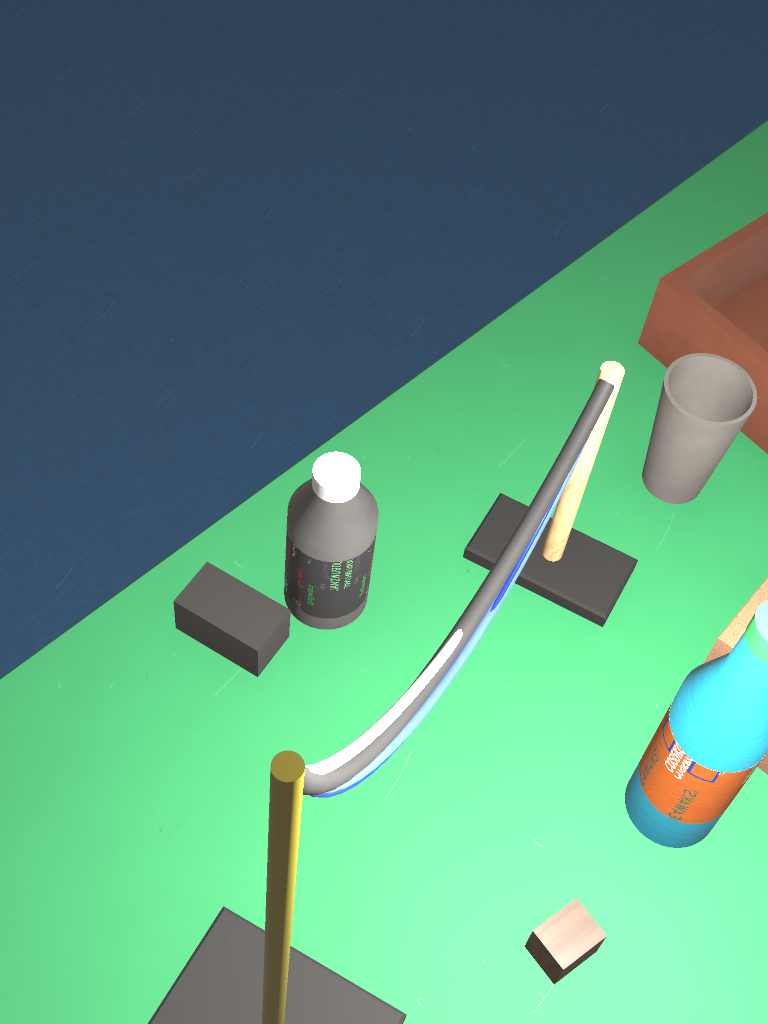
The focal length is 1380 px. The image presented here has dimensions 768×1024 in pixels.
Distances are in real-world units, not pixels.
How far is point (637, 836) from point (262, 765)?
24.4 centimetres

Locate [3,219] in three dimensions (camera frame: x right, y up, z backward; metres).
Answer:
(-0.555, 0.426, -2.004)

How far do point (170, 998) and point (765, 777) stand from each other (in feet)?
1.337

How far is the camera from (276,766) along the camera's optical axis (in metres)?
0.491

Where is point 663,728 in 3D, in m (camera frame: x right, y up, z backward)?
(0.165, -0.127, -0.810)

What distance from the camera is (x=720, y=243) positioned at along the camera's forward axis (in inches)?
43.02

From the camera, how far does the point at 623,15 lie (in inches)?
95.07

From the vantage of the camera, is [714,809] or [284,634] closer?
[714,809]

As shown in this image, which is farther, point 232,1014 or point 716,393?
point 716,393

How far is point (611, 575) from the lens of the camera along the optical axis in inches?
38.35

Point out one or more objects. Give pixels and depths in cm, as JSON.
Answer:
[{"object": "block", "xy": [565, 940], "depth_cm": 80.6}]

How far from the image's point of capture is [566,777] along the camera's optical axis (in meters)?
0.898

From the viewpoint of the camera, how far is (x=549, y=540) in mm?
961

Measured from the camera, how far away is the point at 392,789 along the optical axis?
883 mm

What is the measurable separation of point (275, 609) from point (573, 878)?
25.7 cm

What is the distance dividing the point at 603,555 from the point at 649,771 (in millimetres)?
193

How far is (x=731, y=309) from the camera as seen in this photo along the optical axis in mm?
1153

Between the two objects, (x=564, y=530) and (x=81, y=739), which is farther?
(x=564, y=530)
